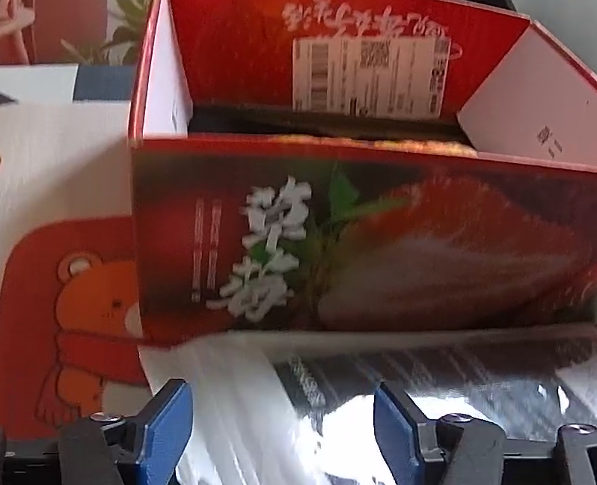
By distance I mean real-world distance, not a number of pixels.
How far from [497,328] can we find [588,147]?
5.09 inches

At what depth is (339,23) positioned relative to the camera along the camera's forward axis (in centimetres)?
36.8

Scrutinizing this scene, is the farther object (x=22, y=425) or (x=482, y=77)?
(x=482, y=77)

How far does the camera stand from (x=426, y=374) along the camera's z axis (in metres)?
0.264

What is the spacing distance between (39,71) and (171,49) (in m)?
0.206

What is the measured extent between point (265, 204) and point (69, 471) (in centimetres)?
14.6

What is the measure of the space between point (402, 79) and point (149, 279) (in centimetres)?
26.3

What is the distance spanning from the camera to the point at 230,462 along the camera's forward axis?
0.215 metres

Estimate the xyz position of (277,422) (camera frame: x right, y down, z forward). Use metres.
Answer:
(-0.009, 0.077, 0.231)

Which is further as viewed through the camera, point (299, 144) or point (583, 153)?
point (583, 153)

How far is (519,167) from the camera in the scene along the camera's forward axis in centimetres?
21.3

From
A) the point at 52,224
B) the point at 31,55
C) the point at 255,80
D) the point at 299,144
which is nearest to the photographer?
the point at 299,144

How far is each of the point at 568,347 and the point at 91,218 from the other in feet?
0.960

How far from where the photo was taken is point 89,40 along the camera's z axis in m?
0.701

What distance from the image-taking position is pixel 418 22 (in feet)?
1.226

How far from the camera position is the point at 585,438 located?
8.5 centimetres

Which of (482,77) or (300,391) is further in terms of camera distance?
(482,77)

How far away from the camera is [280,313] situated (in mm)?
260

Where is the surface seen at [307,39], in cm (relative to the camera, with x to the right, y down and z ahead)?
(0.7, -14.2, 37.4)

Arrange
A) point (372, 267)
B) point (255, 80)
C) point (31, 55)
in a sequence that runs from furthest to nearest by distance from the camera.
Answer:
point (31, 55) → point (255, 80) → point (372, 267)

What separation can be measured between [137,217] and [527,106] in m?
0.291

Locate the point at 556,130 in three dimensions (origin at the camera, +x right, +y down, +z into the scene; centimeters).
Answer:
(17.2, -7.5, 34.1)

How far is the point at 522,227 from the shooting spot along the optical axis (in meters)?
0.238
